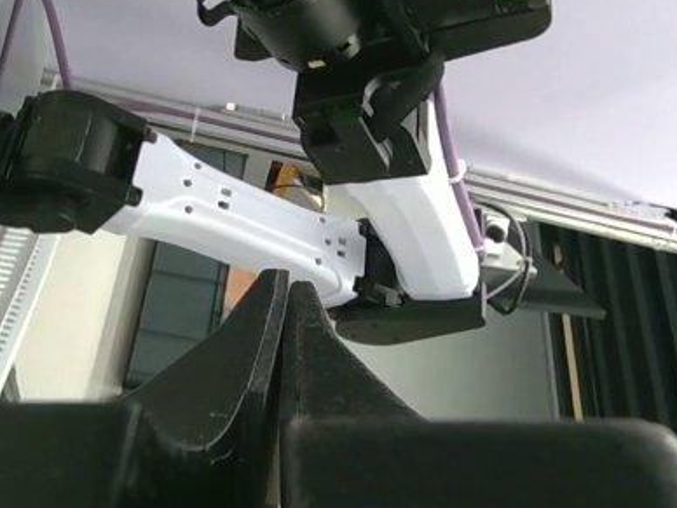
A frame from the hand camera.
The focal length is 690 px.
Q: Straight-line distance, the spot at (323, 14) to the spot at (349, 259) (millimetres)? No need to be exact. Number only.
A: 275
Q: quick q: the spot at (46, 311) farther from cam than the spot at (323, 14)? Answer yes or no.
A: yes
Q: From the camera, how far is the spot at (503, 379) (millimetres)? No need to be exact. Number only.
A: 3042
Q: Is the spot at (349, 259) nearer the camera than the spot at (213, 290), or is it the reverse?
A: spot at (349, 259)
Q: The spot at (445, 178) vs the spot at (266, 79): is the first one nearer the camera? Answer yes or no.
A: yes
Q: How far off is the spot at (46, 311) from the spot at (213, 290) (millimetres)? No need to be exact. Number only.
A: 602
